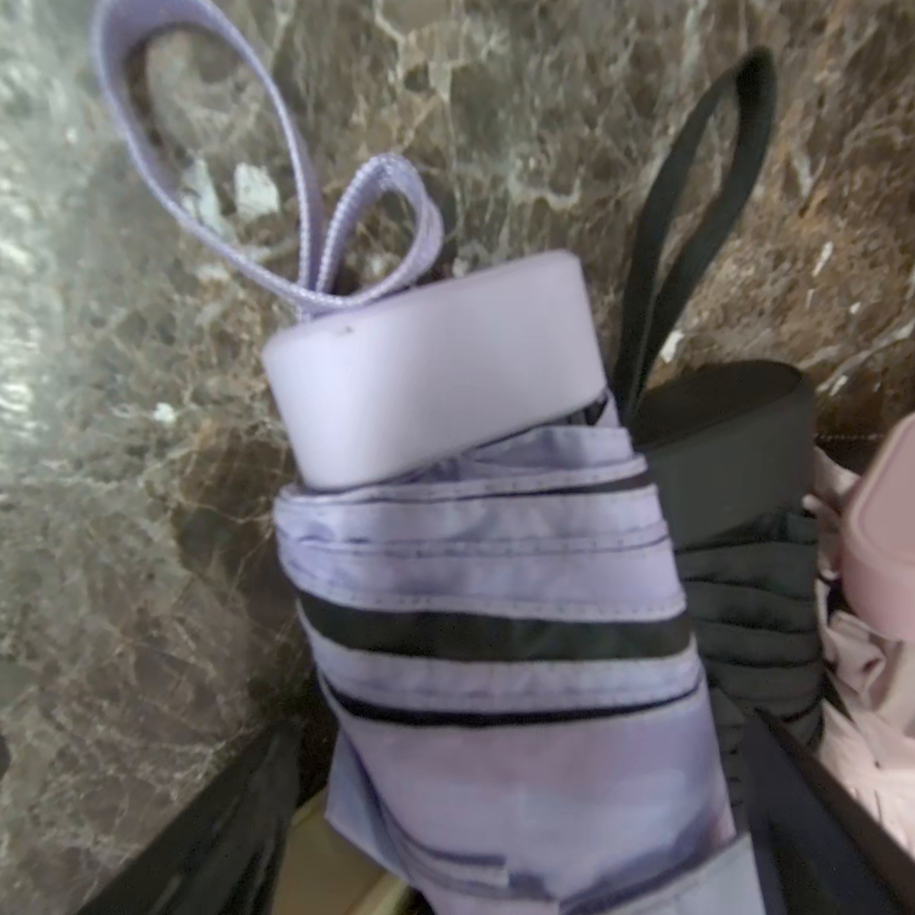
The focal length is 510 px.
Looking at this image, would you say the folded lilac umbrella at (496, 618) sits more than 5.2 cm from the gripper's fingertips in a direct line?
1. No 2. Yes
1
left or right: which way does the folded lilac umbrella at (496, 618) go to reach the black umbrella at (743, 474)?
1. left 2. right
2
Please state whether the folded lilac umbrella at (496, 618) is down or up from the black umbrella at (743, 474) in the image frame.
1. up 2. down
2
